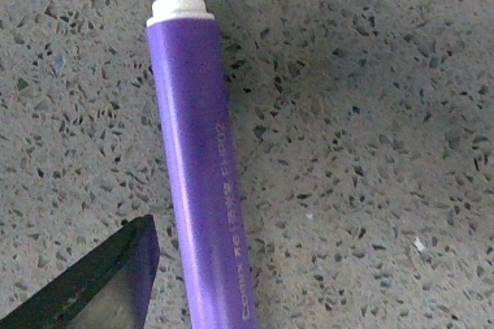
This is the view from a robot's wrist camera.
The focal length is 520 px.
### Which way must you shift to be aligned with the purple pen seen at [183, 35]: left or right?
left

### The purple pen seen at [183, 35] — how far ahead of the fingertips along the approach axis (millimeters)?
32 millimeters

